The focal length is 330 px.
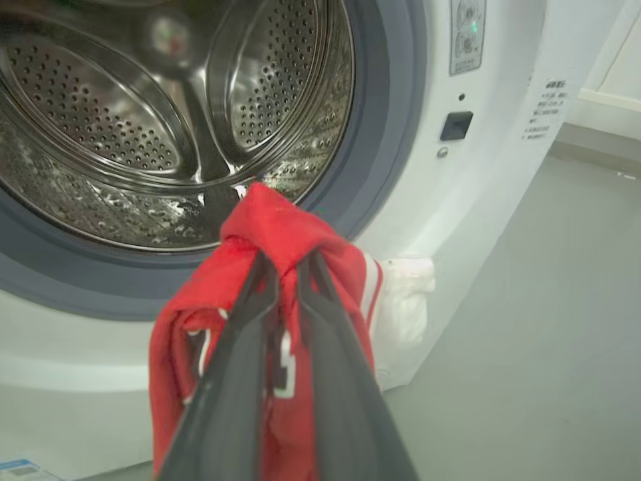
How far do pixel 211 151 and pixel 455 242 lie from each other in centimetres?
47.6

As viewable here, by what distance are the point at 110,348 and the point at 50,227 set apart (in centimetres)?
12.4

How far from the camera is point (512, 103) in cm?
25.6

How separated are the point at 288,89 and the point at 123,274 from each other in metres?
0.46

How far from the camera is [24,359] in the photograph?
26.5 centimetres

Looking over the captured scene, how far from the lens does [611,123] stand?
150.0 cm

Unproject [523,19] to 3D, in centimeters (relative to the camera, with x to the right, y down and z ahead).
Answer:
(13.4, -14.6, 21.6)

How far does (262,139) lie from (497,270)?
64.6cm

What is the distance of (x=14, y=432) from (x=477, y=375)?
0.69m

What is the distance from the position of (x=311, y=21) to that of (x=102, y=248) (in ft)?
1.61

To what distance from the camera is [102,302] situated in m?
0.26

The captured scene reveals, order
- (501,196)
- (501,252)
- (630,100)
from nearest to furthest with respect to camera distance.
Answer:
(501,196) → (501,252) → (630,100)

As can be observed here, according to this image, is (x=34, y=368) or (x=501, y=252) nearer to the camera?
(x=34, y=368)

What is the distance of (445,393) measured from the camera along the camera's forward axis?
0.61 m

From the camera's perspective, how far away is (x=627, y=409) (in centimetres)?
60.4

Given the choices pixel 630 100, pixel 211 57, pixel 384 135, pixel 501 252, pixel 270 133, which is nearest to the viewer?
pixel 384 135

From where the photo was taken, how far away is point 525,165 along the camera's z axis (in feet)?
0.99

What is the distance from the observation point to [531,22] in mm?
216

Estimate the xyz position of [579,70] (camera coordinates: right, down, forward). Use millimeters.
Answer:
(195, -128, 251)

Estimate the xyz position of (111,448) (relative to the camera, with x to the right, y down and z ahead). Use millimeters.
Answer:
(-261, 262, 392)

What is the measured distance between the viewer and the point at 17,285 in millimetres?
220

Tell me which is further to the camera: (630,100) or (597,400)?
(630,100)

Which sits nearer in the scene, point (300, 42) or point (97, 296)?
point (97, 296)
